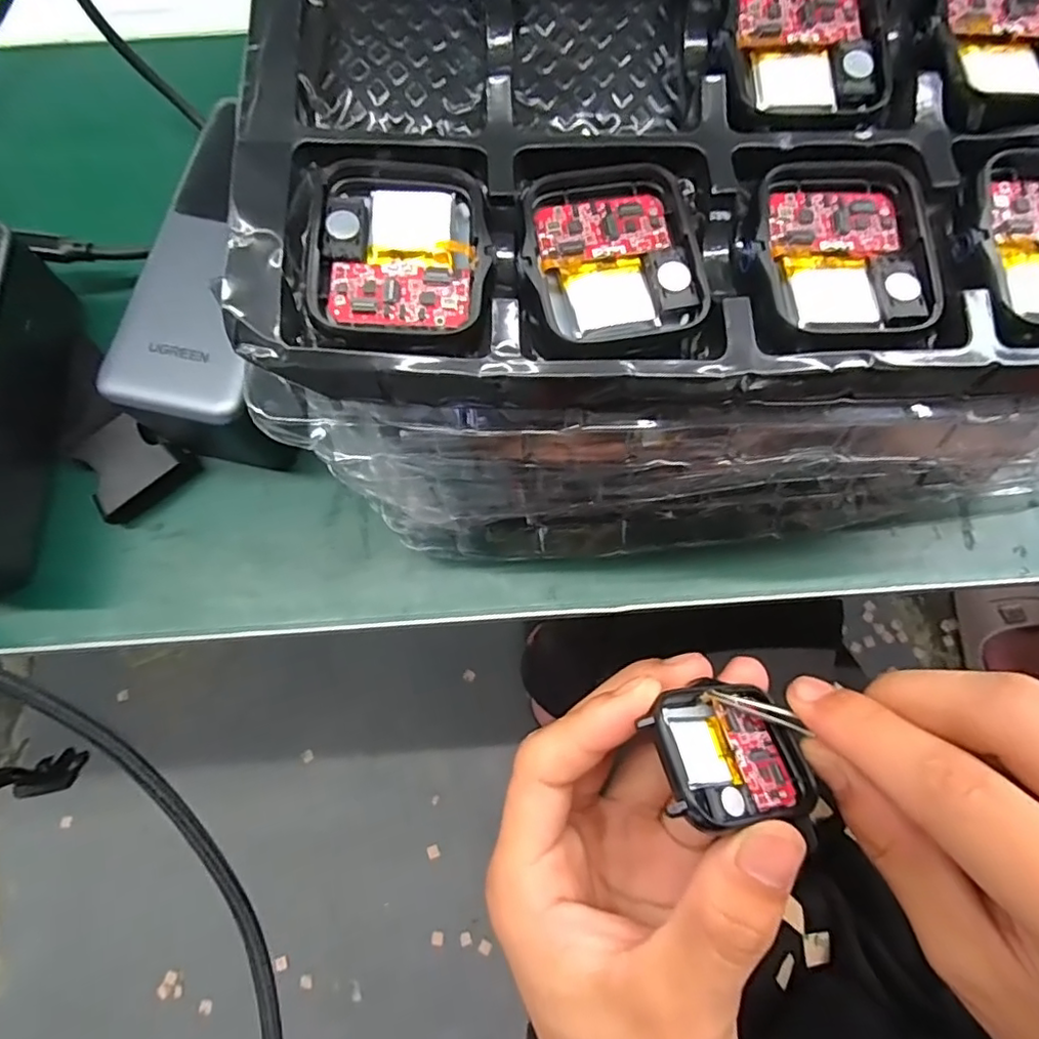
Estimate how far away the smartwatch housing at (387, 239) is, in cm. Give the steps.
Edges: (306, 246), (489, 246)
Physical size ≈ 4.0 cm
Size in the image = 489 − 306 = 183 px
Focal length ≈ 600 px
Depth = focal length × physical size ÷ size in the image = 600 × 4.0 ÷ 183 = 13.1 cm
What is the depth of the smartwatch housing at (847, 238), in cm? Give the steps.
Edges: (761, 262), (934, 262)
Physical size ≈ 3.8 cm
Size in the image = 934 − 761 = 173 px
Depth = focal length × physical size ÷ size in the image = 600 × 3.8 ÷ 173 = 13.2 cm
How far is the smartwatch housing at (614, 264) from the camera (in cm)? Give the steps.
Edges: (520, 259), (701, 258)
Physical size ≈ 4.1 cm
Size in the image = √((701 − 520)² + (259 − 258)²) = 181 px
Depth = focal length × physical size ÷ size in the image = 600 × 4.1 ÷ 181 = 13.6 cm
